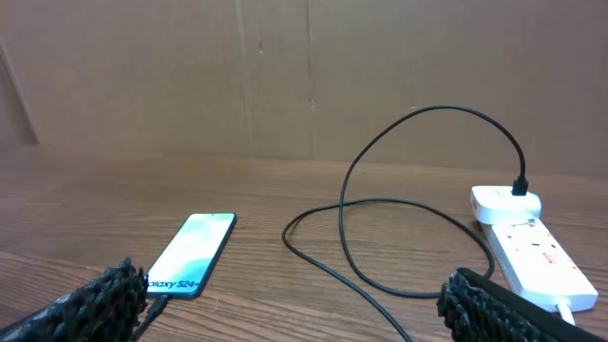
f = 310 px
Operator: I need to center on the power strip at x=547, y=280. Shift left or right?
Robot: right
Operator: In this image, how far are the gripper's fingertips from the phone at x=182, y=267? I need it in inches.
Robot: 12.5 in
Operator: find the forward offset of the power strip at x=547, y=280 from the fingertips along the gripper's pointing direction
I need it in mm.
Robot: 150 mm
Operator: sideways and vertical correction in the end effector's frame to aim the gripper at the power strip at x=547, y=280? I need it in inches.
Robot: 9.2 in right and 5.7 in down
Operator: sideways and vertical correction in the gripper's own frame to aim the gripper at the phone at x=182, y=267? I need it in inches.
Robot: 5.6 in left and 7.4 in down
